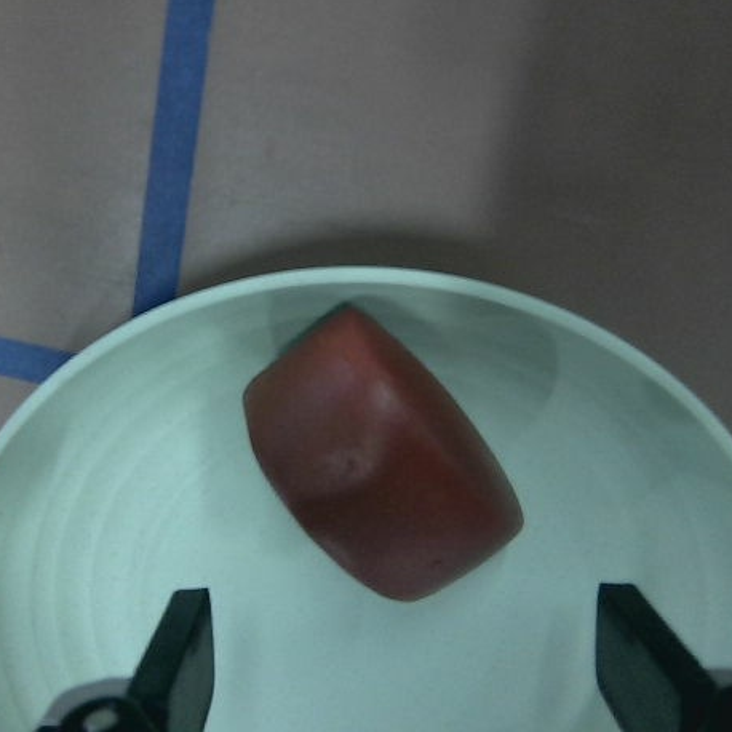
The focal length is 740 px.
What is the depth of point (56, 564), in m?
0.189
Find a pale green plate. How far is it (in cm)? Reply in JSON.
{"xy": [120, 493], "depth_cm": 18.5}
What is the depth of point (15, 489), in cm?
17.1
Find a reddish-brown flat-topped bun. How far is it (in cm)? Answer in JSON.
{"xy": [368, 451], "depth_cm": 14.0}
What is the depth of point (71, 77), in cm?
16.4
